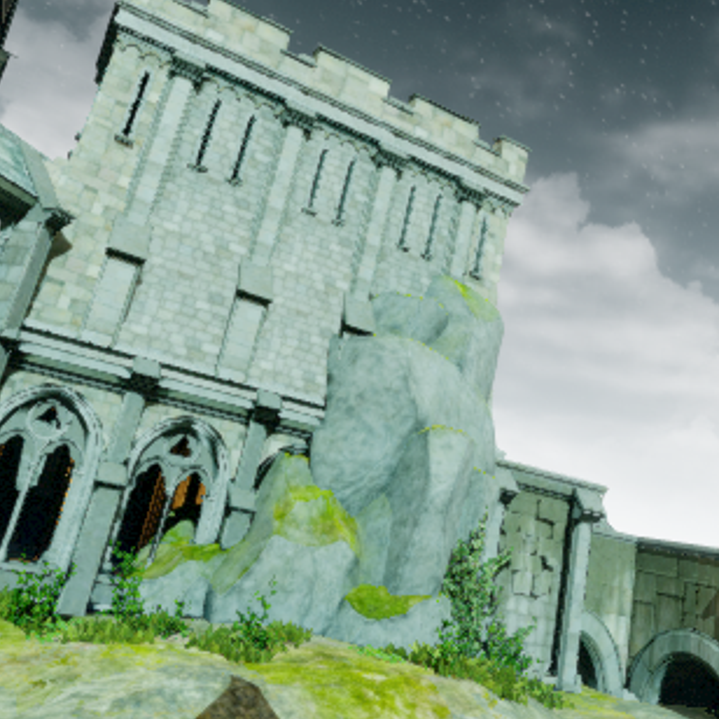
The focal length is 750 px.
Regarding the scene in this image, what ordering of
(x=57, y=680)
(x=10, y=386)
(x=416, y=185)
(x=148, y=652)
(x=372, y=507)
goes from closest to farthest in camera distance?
(x=57, y=680), (x=148, y=652), (x=10, y=386), (x=372, y=507), (x=416, y=185)

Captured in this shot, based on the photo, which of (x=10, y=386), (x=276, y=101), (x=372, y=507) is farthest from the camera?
(x=276, y=101)

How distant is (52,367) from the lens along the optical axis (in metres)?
18.2

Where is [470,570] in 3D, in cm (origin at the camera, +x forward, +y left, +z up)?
(1987, -291, -528)

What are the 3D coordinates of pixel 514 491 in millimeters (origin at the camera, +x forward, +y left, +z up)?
(22567, -4671, -3775)

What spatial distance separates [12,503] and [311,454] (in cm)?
1739

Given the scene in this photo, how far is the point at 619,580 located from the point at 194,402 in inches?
606

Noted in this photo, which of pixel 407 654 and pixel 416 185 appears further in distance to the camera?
pixel 416 185

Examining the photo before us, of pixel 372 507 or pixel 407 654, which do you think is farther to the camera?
pixel 372 507

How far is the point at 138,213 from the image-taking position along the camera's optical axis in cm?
1961

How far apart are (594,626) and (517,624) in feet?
10.4

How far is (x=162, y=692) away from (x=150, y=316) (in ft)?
30.9

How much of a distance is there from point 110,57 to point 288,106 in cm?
500

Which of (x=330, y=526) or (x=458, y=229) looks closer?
(x=330, y=526)

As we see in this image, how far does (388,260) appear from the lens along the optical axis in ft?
75.3

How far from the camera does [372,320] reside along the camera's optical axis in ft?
71.5

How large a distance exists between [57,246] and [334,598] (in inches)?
427

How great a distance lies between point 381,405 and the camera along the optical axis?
66.9ft

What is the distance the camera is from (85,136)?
19433 millimetres

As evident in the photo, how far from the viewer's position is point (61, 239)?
18.8m

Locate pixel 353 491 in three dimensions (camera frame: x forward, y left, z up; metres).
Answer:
(20.22, 0.09, -3.30)

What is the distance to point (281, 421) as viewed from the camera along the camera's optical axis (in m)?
20.5

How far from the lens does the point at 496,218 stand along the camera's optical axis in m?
24.9
